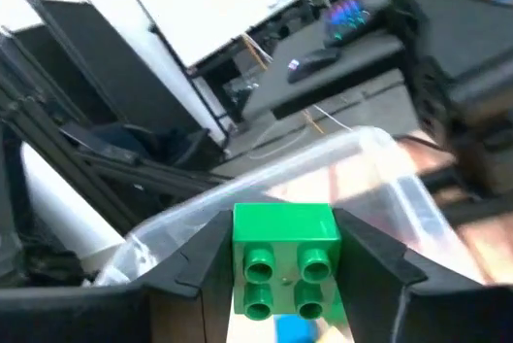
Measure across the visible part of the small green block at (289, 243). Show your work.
True size ≈ 3.6 cm
Endpoints: (289, 203), (289, 314)
Size in pixels = 314 - 203 = 111 px
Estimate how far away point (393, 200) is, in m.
0.180
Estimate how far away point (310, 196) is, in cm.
27.8
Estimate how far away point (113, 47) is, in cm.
244.5
